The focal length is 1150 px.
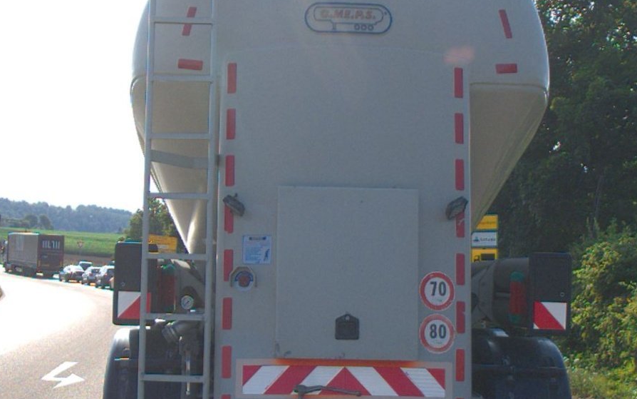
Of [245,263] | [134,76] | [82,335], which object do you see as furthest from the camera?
[82,335]

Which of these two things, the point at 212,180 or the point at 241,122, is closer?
the point at 241,122

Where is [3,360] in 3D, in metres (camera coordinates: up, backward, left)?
(-2.77, -20.51, 5.68)

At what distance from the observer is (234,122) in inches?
243

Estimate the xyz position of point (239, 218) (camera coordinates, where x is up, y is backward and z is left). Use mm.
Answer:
(-97, -6036, 414)

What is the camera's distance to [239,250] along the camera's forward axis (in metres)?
6.00

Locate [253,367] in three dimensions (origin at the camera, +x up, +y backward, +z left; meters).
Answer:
(-0.82, -5.86, 0.34)

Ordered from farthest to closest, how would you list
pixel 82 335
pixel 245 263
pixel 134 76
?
pixel 82 335, pixel 134 76, pixel 245 263

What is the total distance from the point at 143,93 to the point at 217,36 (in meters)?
0.61

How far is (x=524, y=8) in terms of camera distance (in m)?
6.41

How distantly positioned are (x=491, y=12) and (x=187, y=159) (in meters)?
1.93

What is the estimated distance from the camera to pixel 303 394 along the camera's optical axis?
581 cm

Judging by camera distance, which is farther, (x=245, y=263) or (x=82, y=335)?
(x=82, y=335)

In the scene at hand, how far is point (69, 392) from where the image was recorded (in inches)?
608

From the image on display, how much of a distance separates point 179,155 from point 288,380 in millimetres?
1644

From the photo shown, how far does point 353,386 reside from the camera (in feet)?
19.1

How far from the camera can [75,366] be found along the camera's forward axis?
19.8 metres

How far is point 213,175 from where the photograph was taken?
6670 millimetres

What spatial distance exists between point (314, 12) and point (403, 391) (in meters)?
1.96

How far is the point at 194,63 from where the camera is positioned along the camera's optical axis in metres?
6.29

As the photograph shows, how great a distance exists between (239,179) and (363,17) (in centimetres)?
106

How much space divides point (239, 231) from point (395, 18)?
137cm

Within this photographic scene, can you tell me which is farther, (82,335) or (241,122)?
(82,335)
